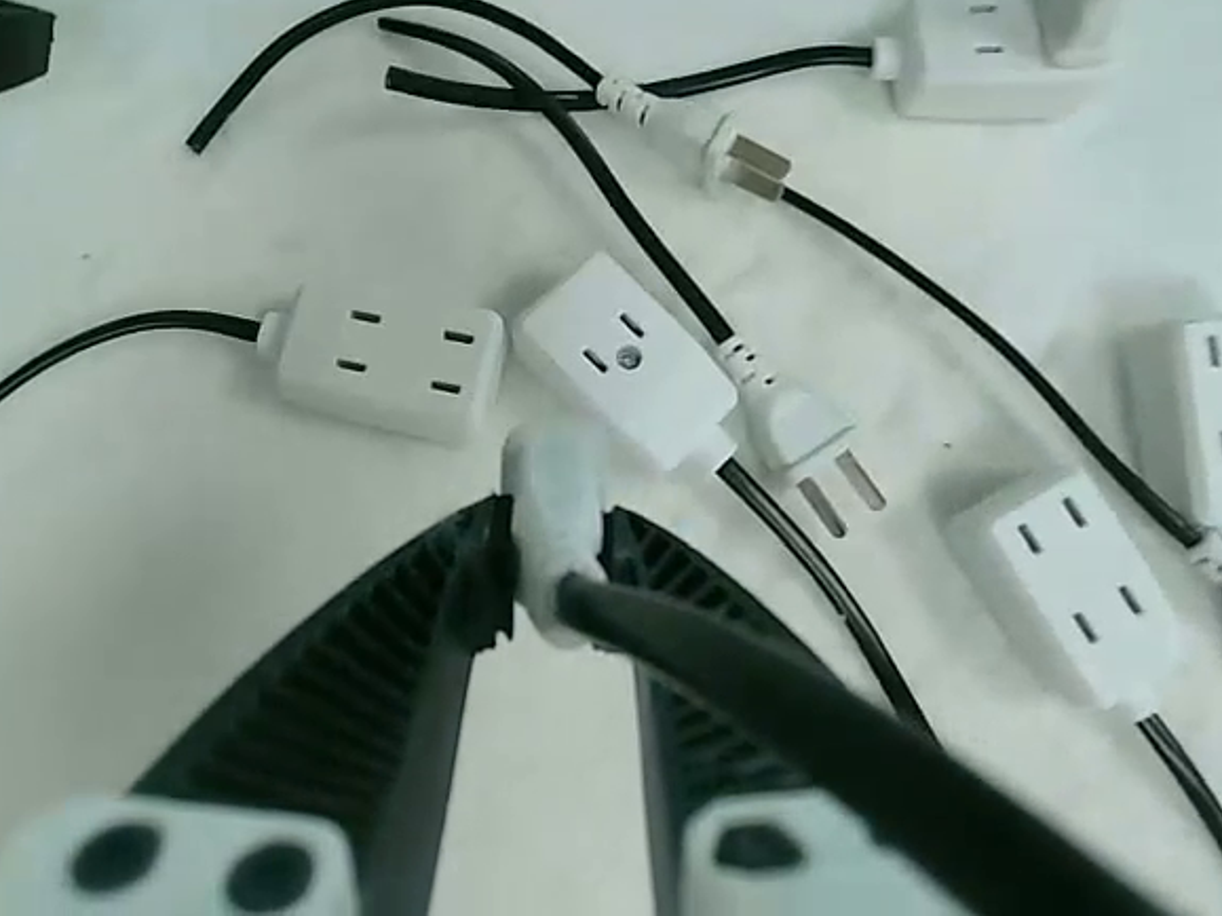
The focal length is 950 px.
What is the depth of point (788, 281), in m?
0.24
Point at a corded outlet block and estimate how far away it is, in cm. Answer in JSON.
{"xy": [374, 351], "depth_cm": 22.4}
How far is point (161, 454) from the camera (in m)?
0.22
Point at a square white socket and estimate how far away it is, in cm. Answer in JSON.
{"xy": [619, 359], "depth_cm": 21.7}
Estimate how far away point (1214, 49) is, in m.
0.27
